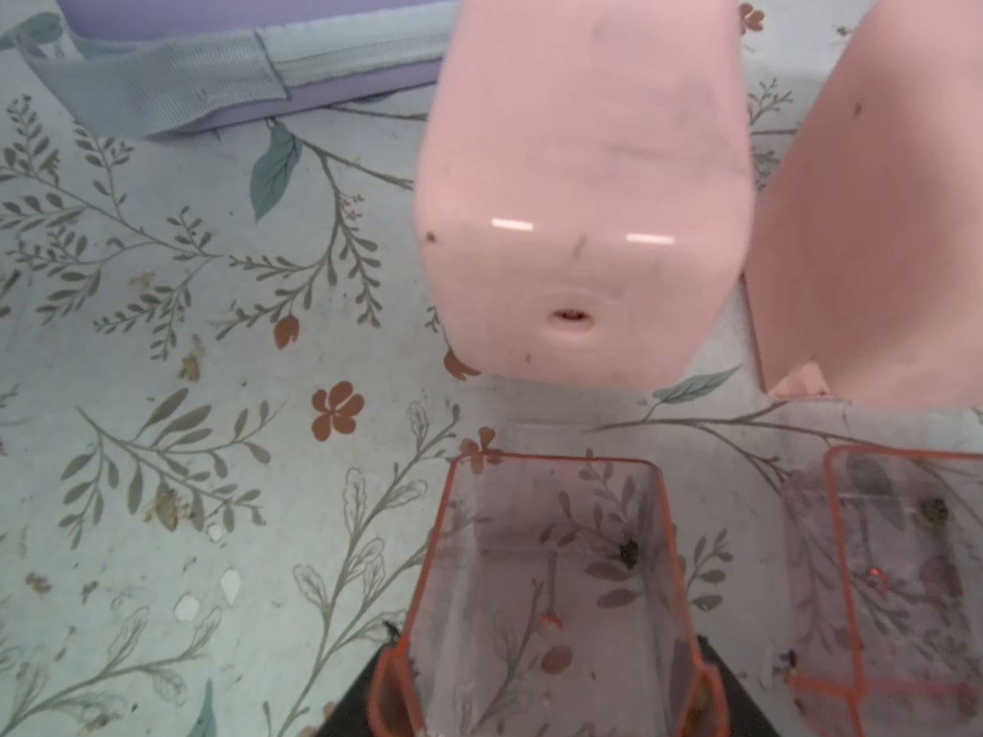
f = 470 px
I need the approach-axis distance from the fingertips to the shavings @ (628, 552). Tell me briefly. 3.8 centimetres.
According to the camera on the gripper, do we move up or down to point at the pink sharpener @ (576, 182)? Tell me briefly. Up, toward the pink sharpener @ (576, 182).
The pink sharpener @ (576, 182): still ahead of the fingertips after they advance 2.4 centimetres in the direction they face? Return a boolean. False
Horizontally speaking, is the shavings @ (628, 552) right of the tool tip? Return a boolean. True
How far sideways must you move the gripper to be aligned with the pink sharpener @ (576, 182)? Answer in a sentence. It's 0.4 centimetres to the right.
